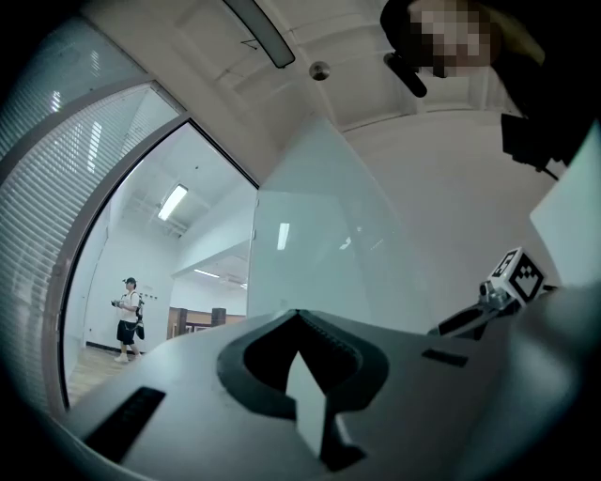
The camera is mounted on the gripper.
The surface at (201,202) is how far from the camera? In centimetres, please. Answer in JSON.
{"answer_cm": 289.9}
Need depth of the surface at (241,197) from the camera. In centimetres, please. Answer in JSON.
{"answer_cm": 256.3}
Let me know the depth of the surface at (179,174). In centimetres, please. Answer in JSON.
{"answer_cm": 228.3}
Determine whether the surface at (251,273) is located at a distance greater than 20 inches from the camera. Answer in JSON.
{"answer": true}
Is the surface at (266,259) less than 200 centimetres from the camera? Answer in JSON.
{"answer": true}
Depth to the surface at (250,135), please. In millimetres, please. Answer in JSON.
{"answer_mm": 1441}
